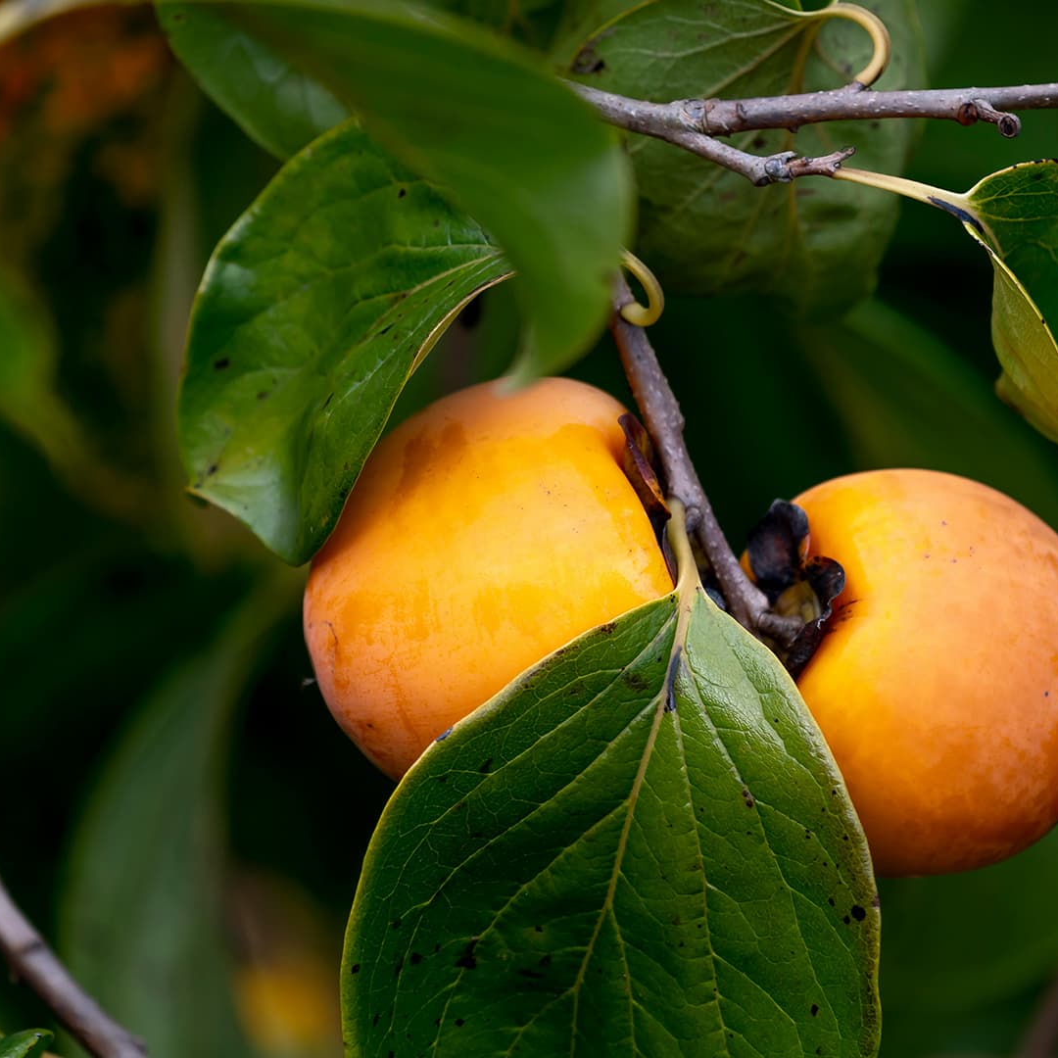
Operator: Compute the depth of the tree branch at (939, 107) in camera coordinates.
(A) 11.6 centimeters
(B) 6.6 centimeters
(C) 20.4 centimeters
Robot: (C)
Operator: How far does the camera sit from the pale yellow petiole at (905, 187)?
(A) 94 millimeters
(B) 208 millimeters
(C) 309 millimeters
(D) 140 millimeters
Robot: (B)
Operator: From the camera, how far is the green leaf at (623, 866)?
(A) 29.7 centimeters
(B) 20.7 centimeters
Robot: (B)
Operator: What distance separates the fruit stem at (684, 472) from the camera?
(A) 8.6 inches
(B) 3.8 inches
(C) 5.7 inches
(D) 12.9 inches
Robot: (A)
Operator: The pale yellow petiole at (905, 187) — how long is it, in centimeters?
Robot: 1.6 centimeters
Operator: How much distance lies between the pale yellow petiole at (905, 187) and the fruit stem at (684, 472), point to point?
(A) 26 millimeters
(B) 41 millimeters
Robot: (B)
